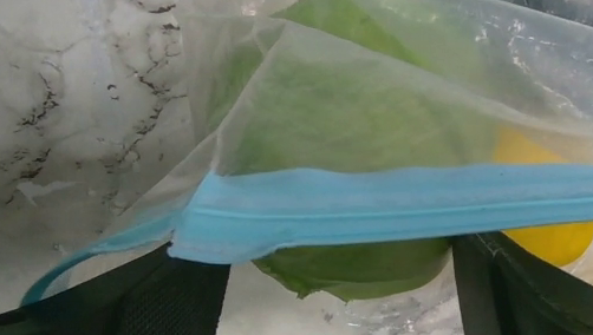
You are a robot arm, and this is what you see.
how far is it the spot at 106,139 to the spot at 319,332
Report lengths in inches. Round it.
My estimate is 5 in.
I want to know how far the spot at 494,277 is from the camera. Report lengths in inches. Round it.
About 4 in from the camera.
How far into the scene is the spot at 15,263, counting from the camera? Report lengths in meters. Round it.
Depth: 0.20 m.
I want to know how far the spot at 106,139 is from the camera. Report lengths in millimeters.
Close to 199 mm.
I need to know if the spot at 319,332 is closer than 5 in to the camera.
No
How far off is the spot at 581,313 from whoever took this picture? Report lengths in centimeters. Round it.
7 cm or so.
